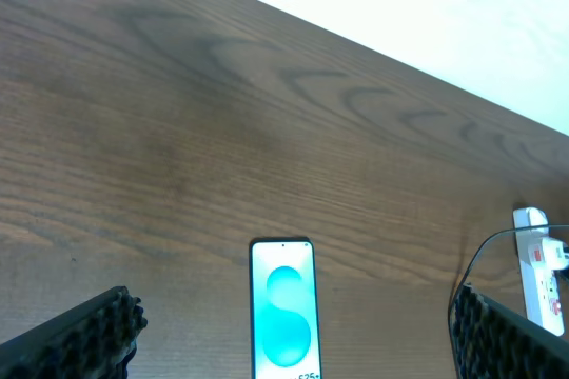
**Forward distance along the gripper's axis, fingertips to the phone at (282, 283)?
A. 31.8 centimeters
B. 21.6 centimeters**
B. 21.6 centimeters

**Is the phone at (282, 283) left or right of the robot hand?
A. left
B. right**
A. left

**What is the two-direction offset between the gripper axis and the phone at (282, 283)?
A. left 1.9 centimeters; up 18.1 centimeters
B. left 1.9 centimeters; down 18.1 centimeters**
B. left 1.9 centimeters; down 18.1 centimeters

